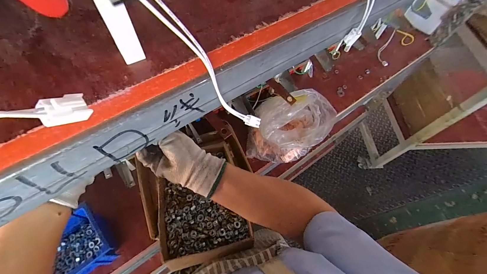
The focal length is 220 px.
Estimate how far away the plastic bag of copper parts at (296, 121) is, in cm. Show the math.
Endpoints: (248, 129), (332, 129)
True span: about 19.4 cm
Apparent span = 332 - 248 = 84 px
Distance from the camera = focal length * true span / apparent span = 220 * 19.4 / 84 = 50.8 cm
